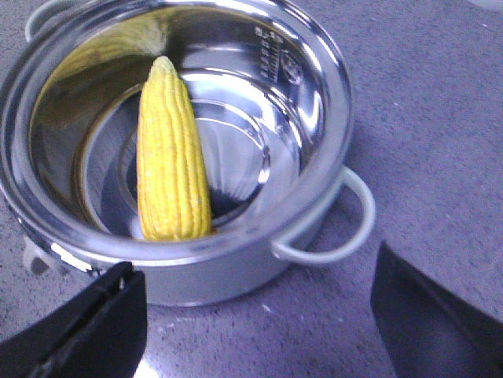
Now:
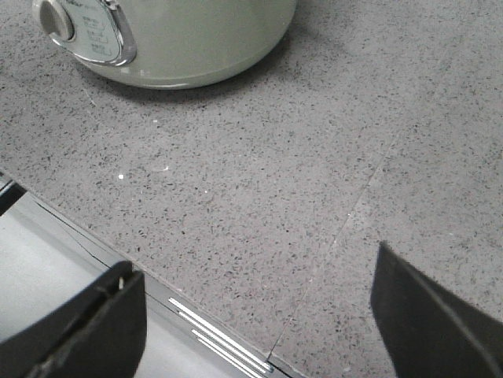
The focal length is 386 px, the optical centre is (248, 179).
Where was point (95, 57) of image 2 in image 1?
hidden
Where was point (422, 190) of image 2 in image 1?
out of view
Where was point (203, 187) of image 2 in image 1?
out of view
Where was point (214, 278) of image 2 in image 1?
out of view
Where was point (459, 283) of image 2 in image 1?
out of view
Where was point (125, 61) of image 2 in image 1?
hidden
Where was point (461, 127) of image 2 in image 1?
out of view
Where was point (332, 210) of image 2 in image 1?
out of view
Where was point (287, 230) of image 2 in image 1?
out of view
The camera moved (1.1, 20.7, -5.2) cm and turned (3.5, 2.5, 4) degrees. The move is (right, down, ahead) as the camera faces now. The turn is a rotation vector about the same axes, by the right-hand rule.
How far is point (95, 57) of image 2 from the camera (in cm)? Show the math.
Same point in image 1: hidden, so can't triangulate
Depth by eye ≈ 31.7 cm
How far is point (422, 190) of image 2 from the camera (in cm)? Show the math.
Same point in image 1: out of view, so can't triangulate
Depth by eye ≈ 32.3 cm
